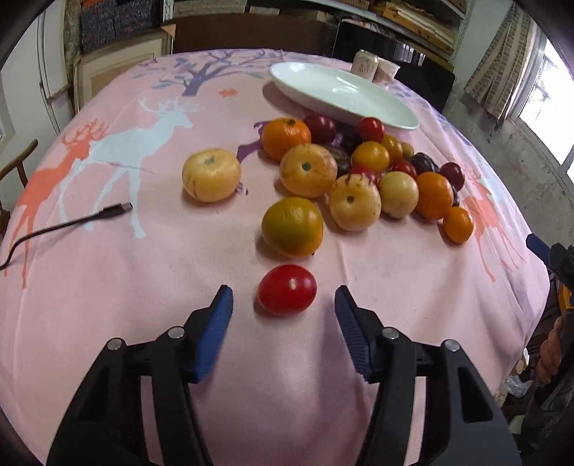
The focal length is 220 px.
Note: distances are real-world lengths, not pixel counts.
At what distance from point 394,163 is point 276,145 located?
130mm

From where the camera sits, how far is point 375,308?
0.131 m

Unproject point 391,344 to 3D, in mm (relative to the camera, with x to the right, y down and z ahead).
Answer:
(40, 40, 67)

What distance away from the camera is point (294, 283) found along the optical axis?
0.356 ft

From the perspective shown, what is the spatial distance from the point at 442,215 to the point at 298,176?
14.6cm

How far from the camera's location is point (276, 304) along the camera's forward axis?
0.350ft

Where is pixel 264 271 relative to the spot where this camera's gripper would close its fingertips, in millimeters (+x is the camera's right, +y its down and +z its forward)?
(-12, -13, 4)

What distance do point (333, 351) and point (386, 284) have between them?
0.063m

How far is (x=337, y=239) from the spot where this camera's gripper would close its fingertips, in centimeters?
5.8

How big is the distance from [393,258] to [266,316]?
0.106 metres

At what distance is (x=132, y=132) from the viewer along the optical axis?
7.37 inches

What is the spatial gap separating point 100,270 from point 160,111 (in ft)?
0.722

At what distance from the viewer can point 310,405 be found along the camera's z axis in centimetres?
9.2

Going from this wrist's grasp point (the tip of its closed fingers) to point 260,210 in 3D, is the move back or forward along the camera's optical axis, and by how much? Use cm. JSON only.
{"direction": "forward", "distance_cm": 3.2}

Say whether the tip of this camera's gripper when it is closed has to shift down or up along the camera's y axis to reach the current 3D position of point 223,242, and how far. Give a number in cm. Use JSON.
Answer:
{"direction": "up", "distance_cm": 3.1}

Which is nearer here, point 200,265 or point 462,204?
point 200,265

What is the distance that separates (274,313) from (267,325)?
0.040 feet

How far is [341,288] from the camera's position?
0.114 m

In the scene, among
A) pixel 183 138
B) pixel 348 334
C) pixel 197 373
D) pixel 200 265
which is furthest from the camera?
pixel 183 138

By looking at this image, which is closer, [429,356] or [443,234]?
[429,356]

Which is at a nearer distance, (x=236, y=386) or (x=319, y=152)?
(x=236, y=386)

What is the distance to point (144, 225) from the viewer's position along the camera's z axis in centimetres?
13.5

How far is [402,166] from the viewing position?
197mm

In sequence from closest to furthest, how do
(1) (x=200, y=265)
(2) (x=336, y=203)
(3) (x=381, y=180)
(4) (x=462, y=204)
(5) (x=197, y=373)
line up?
(5) (x=197, y=373), (1) (x=200, y=265), (2) (x=336, y=203), (3) (x=381, y=180), (4) (x=462, y=204)

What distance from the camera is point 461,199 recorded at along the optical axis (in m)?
0.226

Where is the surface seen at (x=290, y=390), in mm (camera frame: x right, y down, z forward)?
(3, 82, 96)

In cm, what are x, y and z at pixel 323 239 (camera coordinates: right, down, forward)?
(2.9, 0.2, 15.6)
